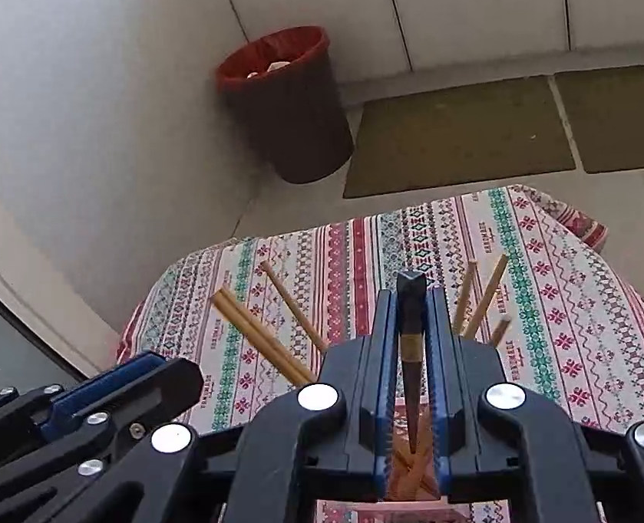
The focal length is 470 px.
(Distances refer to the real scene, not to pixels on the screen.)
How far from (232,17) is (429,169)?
62.3cm

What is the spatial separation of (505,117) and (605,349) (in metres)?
0.78

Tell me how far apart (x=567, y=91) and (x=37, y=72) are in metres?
1.10

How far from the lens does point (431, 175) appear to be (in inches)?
37.54

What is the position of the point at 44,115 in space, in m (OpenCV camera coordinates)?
(-0.415, -0.189, 0.582)

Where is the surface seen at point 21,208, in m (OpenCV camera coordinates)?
(-0.416, -0.053, 0.549)

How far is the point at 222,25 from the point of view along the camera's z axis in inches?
39.87

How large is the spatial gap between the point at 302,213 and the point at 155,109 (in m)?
0.39

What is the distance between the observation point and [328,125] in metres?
1.01

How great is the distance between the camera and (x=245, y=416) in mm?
446

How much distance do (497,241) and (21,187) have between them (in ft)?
1.99

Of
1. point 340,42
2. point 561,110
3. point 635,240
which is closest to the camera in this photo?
point 635,240

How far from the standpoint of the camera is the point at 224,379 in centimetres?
48.5

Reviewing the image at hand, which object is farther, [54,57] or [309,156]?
[309,156]

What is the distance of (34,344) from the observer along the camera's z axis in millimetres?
473

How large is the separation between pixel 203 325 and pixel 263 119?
0.56 meters

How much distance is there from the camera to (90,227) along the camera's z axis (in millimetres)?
677

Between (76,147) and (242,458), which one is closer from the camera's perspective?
(242,458)

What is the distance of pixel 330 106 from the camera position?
988mm

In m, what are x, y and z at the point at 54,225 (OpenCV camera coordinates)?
(-0.393, -0.036, 0.610)

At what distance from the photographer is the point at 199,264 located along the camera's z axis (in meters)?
0.61

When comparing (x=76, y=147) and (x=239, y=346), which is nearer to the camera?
(x=239, y=346)

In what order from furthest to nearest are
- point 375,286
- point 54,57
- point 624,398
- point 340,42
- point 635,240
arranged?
1. point 340,42
2. point 635,240
3. point 54,57
4. point 375,286
5. point 624,398
